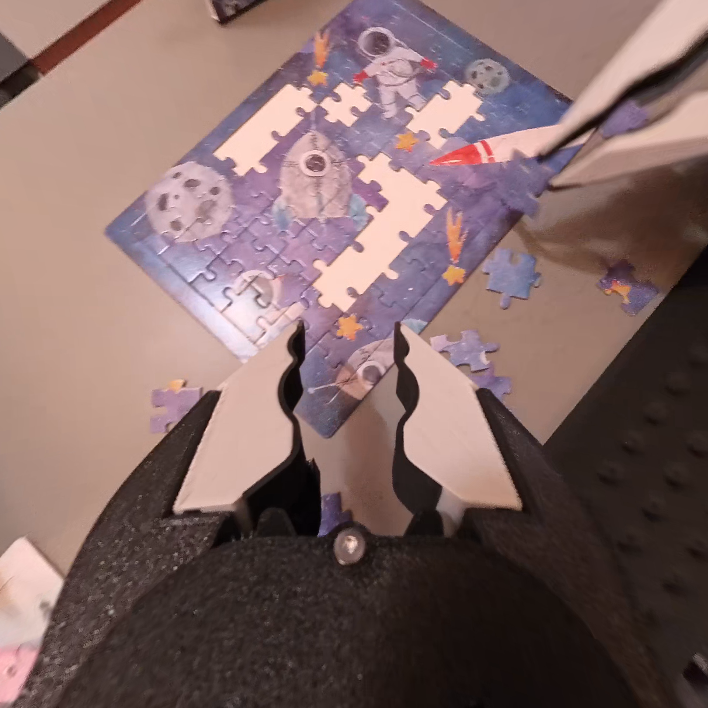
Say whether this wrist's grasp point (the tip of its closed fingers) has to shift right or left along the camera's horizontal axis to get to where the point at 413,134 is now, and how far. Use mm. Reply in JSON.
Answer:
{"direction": "right", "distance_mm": 44}

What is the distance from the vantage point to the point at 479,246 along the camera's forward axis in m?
0.204

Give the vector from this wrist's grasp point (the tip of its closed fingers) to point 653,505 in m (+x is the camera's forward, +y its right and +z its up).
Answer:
(0.001, 0.155, -0.093)

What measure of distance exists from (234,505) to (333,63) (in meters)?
0.307

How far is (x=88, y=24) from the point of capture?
243mm

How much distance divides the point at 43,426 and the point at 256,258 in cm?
17.2

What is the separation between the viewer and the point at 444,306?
199mm

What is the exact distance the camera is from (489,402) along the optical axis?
0.088 metres

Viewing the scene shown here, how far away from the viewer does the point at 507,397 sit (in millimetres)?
188

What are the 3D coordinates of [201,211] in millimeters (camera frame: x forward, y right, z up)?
(212, -109, 101)

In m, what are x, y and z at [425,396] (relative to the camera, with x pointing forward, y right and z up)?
(0.090, 0.022, -0.013)

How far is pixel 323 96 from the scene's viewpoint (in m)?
0.226

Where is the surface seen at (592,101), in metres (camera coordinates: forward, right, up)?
(0.134, 0.108, 0.114)

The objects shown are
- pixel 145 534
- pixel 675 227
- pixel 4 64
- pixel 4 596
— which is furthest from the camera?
pixel 4 64

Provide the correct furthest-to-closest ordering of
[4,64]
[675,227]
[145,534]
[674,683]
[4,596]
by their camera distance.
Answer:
[4,64], [675,227], [4,596], [674,683], [145,534]

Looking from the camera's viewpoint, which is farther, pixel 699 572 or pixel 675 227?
pixel 675 227

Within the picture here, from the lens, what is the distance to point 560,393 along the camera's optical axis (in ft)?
0.615

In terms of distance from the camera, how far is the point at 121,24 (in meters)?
0.240

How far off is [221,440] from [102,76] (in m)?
0.329

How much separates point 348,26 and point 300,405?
29.8cm

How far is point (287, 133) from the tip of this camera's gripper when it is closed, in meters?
0.172

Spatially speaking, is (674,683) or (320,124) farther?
(320,124)

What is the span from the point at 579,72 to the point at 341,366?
28.6 cm

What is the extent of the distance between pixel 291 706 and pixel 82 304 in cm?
25.4

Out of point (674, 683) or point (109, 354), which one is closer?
point (674, 683)

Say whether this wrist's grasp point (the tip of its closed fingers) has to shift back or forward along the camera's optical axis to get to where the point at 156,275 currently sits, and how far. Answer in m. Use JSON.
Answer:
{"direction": "forward", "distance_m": 0.052}

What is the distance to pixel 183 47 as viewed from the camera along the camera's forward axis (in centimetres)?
23.5
